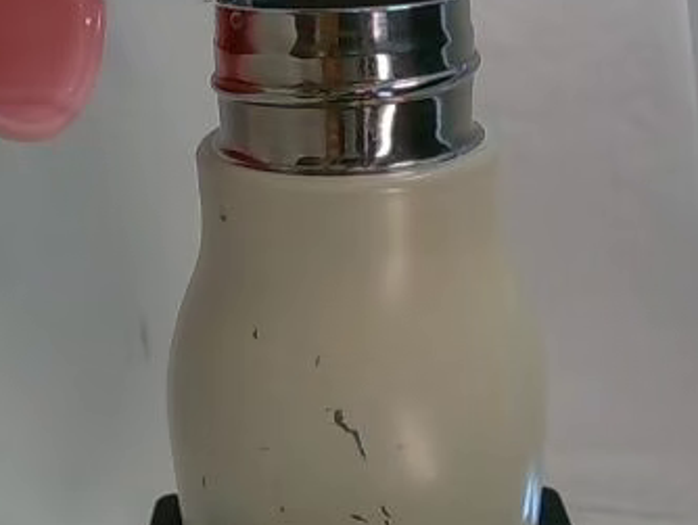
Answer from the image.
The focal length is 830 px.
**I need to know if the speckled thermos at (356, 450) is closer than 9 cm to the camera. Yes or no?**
no

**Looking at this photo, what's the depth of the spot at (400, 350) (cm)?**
12.5

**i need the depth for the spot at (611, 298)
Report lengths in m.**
0.552

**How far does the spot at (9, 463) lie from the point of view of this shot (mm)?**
258

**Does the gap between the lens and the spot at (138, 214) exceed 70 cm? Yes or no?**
no

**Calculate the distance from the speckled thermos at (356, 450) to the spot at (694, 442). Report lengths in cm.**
47.4

